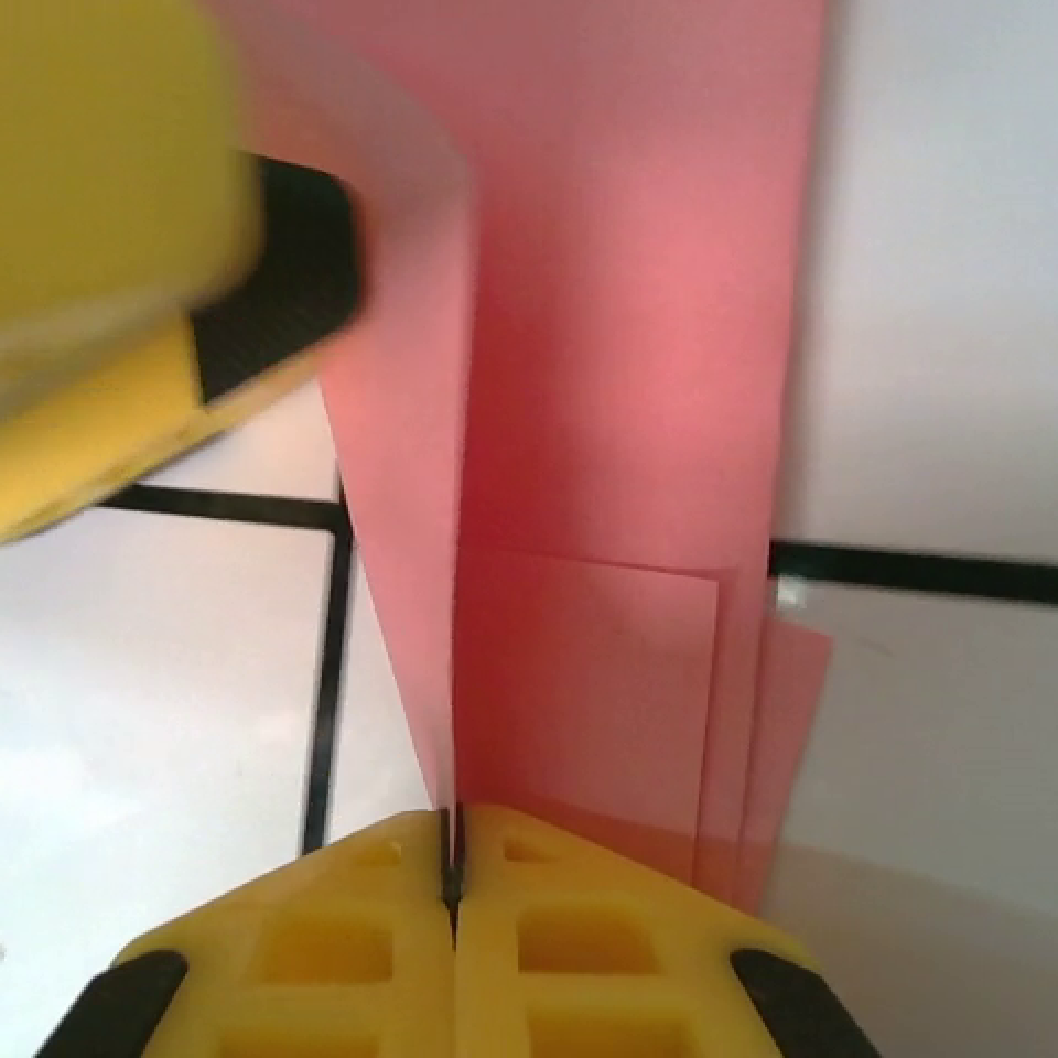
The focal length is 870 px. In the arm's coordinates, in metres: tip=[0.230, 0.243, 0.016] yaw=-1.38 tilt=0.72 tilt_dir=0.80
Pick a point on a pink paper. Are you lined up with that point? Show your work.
Pink paper: pixel (327, 111)
Going straight down, the gripper lands at: (485, 844)
Error right in the picture ≈ -0.016 m
Error up in the picture ≈ 0.091 m
Picture right, in the arm's axes = (cos(yaw), sin(yaw)) = (cos(-1.38), sin(-1.38)) = (0.190, -0.982)
Picture up, in the arm's axes = (-sin(yaw), cos(yaw)) = (0.982, 0.190)
Move = error right * picture right + error up * picture up = -0.016 * (0.190, -0.982) + 0.091 * (0.982, 0.190) = (0.086, 0.033) m
Target = tip + move = (0.230, 0.243) + (0.086, 0.033) = (0.316, 0.276) m
Length of the move = sqrt(0.086^2 + 0.033^2) = 0.092 m
Lined up (within 0.02 m)? 0.092 >= 0.02, so no
